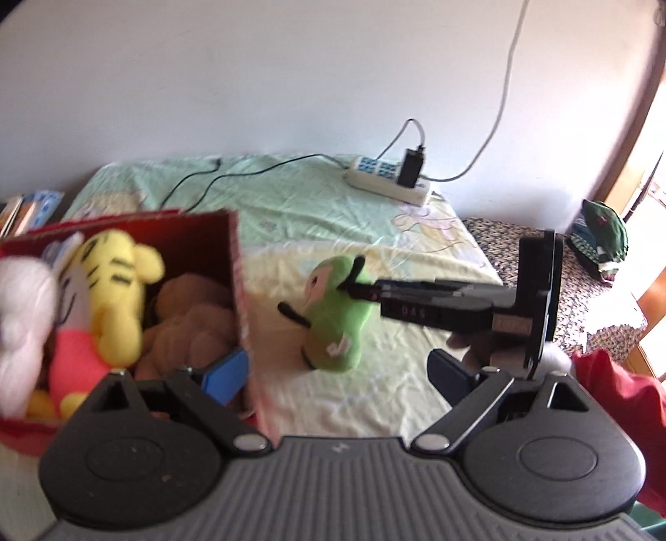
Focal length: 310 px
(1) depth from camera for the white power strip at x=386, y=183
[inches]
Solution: That's 22.0 in.
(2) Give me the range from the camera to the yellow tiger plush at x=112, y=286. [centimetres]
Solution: Depth: 16.6 cm.
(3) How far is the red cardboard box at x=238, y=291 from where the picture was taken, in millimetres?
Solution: Its depth is about 197 mm.
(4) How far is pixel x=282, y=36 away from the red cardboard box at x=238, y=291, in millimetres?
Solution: approx 519 mm
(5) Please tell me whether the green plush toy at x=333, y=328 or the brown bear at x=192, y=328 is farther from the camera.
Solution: Farther: the green plush toy
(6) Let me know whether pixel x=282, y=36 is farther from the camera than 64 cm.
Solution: No
